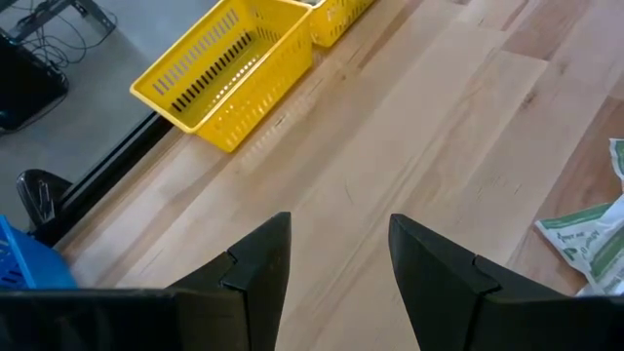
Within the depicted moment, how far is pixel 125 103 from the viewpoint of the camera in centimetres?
186.8

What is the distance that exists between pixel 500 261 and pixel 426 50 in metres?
0.197

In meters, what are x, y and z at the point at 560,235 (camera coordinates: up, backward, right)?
(-0.034, -0.184, 0.145)

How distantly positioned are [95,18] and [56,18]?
308 mm

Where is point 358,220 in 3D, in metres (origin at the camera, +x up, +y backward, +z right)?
(-0.031, -0.228, 0.032)

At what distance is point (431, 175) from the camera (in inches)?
9.00

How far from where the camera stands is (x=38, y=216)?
0.280 metres

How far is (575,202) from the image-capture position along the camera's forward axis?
19.3 cm

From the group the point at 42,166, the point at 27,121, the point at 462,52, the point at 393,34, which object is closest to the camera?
the point at 462,52

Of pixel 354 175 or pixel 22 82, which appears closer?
pixel 354 175

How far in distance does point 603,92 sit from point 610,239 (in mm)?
115

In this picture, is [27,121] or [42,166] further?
[27,121]

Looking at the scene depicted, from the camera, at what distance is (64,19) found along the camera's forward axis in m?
2.421

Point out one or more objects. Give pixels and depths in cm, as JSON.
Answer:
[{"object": "green-printed packet", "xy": [585, 239], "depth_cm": 17.8}]

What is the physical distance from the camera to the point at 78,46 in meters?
2.344

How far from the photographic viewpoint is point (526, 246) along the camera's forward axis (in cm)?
18.9

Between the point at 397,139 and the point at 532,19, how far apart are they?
0.167m

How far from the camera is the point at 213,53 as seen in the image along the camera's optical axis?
0.331 m
